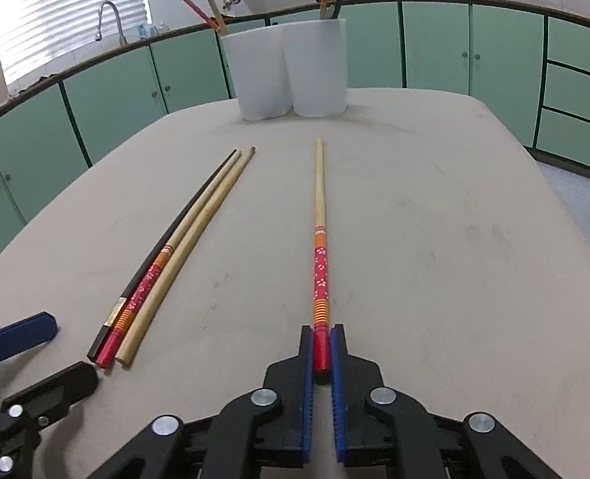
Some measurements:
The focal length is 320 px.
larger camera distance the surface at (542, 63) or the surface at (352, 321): surface at (542, 63)
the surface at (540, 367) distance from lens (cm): 9
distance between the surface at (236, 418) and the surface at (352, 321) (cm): 7
